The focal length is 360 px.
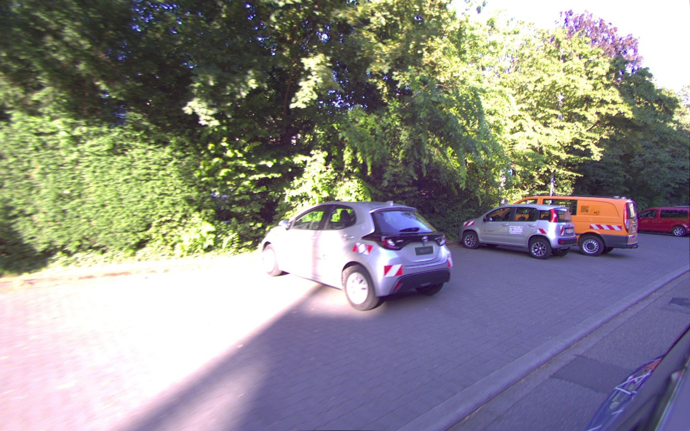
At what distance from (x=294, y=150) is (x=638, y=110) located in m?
15.4

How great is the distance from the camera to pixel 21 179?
6.06 metres

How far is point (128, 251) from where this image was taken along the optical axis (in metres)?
7.19

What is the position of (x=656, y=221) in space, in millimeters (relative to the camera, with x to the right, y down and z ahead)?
(20647, 605, 23316)

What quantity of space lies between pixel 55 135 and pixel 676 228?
102 feet

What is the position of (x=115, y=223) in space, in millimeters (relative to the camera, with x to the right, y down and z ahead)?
(-4348, 228, 6886)

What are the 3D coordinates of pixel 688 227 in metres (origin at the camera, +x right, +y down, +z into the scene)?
(21.53, 0.96, 22.05)

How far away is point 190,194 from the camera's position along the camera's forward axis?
7.88 m

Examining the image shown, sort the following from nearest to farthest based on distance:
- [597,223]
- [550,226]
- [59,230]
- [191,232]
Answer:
[59,230] < [191,232] < [550,226] < [597,223]

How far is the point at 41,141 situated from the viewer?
245 inches

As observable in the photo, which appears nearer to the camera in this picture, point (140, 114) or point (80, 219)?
point (80, 219)

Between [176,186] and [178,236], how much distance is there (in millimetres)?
1043

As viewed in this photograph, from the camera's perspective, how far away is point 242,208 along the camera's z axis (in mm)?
8847

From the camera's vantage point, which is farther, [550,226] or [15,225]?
[550,226]

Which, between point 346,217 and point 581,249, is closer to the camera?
point 346,217

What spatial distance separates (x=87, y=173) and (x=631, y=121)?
22420 mm

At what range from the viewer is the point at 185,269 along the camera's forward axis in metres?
7.05

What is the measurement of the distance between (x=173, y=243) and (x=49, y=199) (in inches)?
92.3

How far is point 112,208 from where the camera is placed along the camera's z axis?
6836mm

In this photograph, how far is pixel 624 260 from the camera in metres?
10.7

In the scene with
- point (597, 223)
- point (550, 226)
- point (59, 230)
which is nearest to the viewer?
point (59, 230)

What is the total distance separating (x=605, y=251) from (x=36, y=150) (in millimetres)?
16337

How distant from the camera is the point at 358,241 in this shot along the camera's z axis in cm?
514
